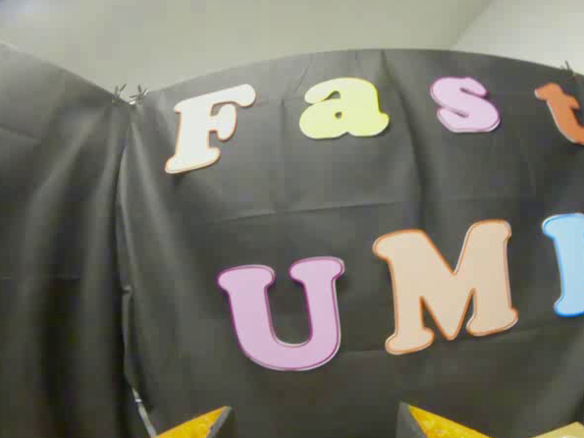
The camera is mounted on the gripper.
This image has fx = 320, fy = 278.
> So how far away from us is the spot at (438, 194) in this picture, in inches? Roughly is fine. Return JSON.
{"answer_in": 29}
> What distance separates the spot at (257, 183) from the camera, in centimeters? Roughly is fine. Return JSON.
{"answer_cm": 83}
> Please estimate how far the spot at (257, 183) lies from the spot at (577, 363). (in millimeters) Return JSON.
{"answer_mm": 1044}
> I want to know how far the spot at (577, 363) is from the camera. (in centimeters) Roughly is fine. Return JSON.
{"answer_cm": 52}
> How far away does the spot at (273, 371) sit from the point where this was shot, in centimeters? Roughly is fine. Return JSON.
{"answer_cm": 70}
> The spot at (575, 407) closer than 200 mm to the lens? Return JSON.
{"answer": false}
